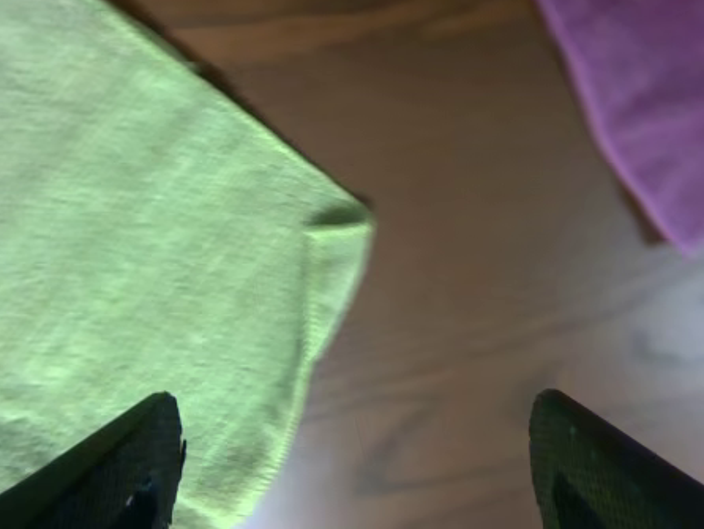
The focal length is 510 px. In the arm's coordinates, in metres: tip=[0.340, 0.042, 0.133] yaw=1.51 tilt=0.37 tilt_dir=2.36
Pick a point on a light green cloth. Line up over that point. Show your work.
Light green cloth: at (109, 251)
Spot straight below the gripper: (270, 272)
Error right in the picture ≈ -0.068 m
Error up in the picture ≈ 0.012 m
Picture right, in the arm's axes = (cos(yaw), sin(yaw)) = (cos(1.51), sin(1.51)) = (0.061, 0.998)
Picture up, in the arm's axes = (-sin(yaw), cos(yaw)) = (-0.998, 0.061)
Move = error right × picture right + error up × picture up = -0.068 × (0.061, 0.998) + 0.012 × (-0.998, 0.061) = (-0.016, -0.067) m
Goal = tip + move = (0.340, 0.042) + (-0.016, -0.067) = (0.324, -0.025) m
Distance to move = √((-0.016)² + (-0.067)²) = 0.069 m
Lined up to begin with (within 0.02 m)? 0.069 ≥ 0.02, so no
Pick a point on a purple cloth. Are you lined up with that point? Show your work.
Purple cloth: at (689, 33)
Spot straight below the gripper: (270, 272)
Error right in the picture ≈ 0.201 m
Error up in the picture ≈ 0.112 m
Picture right, in the arm's axes = (cos(yaw), sin(yaw)) = (cos(1.51), sin(1.51)) = (0.061, 0.998)
Picture up, in the arm's axes = (-sin(yaw), cos(yaw)) = (-0.998, 0.061)
Move = error right × picture right + error up × picture up = 0.201 × (0.061, 0.998) + 0.112 × (-0.998, 0.061) = (-0.100, 0.207) m
Goal = tip + move = (0.340, 0.042) + (-0.100, 0.207) = (0.240, 0.249) m
Distance to move = √((-0.100)² + 0.207²) = 0.230 m
Lined up (within 0.02 m)? 0.230 ≥ 0.02, so no
